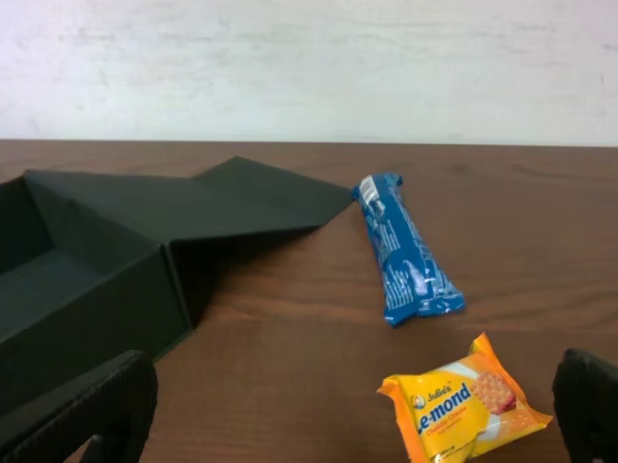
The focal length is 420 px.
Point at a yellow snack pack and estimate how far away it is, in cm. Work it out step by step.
Location: (465, 412)
Endpoints: (401, 431), (514, 381)
Span in pixels = sqrt((514 - 401)**2 + (431 - 381)**2) = 124 px
Real span ~ 7.4 cm
Depth = focal length * real span / span in pixels = 420 * 7.4 / 124 = 25.1 cm
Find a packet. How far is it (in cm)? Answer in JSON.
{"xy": [422, 295], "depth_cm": 29.8}
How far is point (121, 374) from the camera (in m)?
0.08
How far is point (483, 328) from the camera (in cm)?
30.7
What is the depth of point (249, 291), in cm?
34.3
